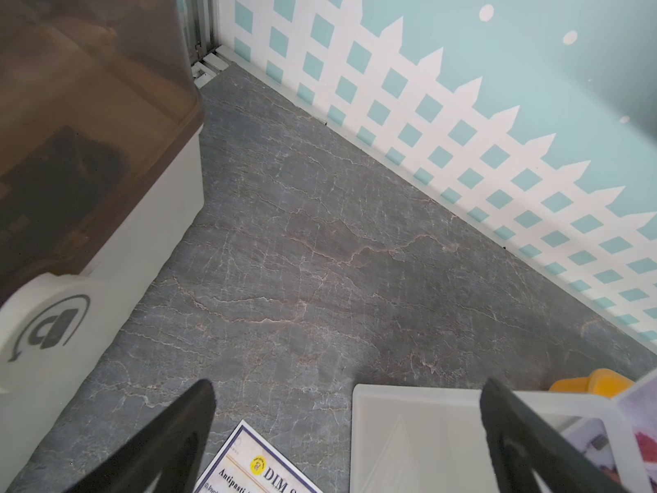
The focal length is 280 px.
Prompt: Is the surface at (x=437, y=140) or is the surface at (x=453, y=74) the farther one from the camera?
Response: the surface at (x=437, y=140)

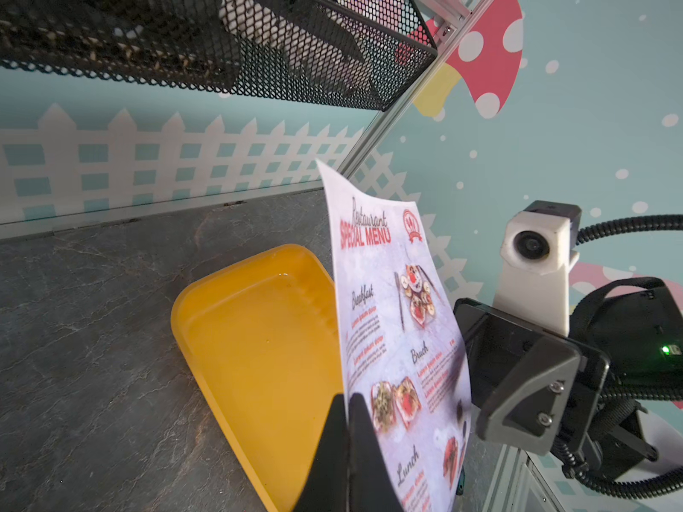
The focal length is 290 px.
Prompt: Is the surface at (x=462, y=152) or is the surface at (x=529, y=101) the farther one from the camera?
Response: the surface at (x=462, y=152)

